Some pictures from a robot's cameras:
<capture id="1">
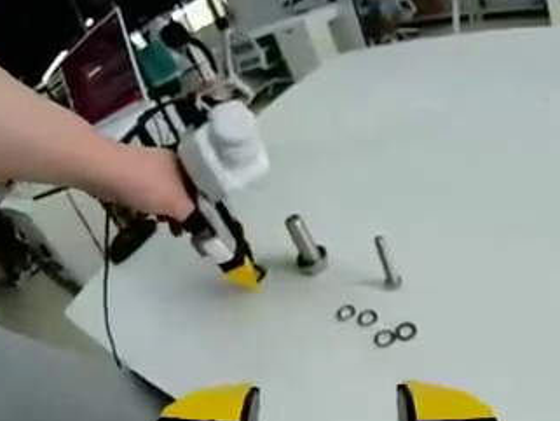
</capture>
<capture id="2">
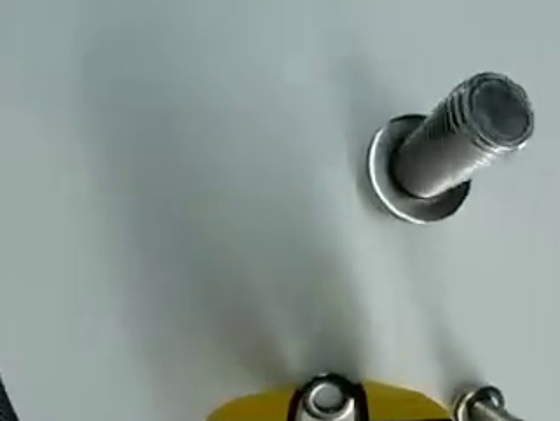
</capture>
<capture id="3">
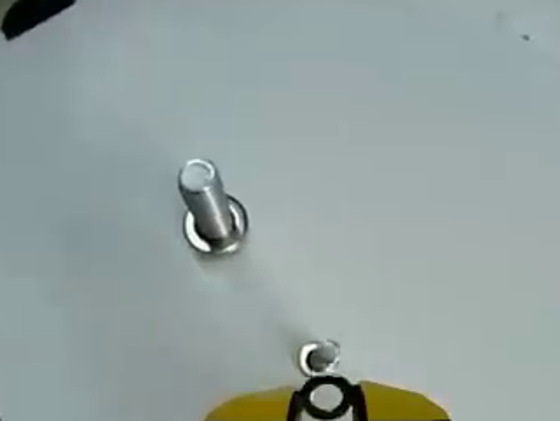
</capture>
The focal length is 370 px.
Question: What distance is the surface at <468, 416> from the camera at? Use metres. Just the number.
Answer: 0.167

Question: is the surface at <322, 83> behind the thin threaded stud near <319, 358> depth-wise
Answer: Yep

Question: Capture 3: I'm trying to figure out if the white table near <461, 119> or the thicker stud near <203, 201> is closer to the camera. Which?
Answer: thicker stud

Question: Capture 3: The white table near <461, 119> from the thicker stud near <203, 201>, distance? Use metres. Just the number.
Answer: 0.211

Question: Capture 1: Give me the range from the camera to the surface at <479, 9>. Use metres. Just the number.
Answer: 3.868

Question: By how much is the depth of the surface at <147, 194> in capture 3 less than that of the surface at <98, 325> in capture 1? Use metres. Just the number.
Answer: 0.270

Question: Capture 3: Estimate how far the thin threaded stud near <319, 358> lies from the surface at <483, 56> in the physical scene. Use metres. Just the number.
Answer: 0.313

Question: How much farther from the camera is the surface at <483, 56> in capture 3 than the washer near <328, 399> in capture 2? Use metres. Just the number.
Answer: 0.180

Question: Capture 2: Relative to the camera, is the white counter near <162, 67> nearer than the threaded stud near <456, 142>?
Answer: Nope

